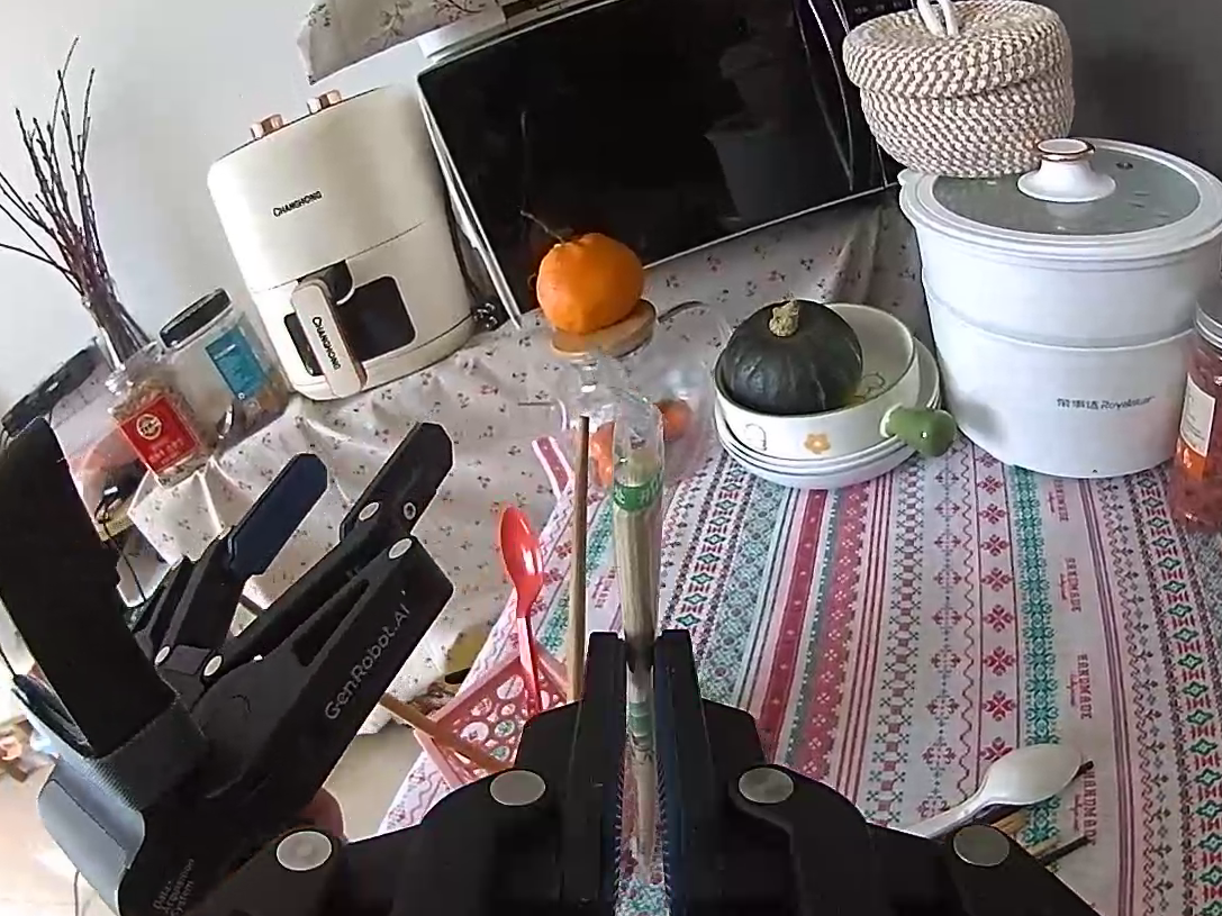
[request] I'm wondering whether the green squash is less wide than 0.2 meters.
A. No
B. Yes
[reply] B. Yes
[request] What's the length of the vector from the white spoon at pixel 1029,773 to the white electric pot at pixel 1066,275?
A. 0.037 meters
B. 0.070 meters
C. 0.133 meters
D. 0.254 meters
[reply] D. 0.254 meters
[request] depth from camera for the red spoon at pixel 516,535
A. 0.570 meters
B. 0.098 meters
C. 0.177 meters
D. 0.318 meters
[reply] D. 0.318 meters
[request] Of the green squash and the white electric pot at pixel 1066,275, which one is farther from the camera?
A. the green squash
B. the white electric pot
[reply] A. the green squash
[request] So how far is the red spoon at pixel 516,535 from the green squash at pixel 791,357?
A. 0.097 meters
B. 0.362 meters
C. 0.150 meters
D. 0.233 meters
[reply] D. 0.233 meters
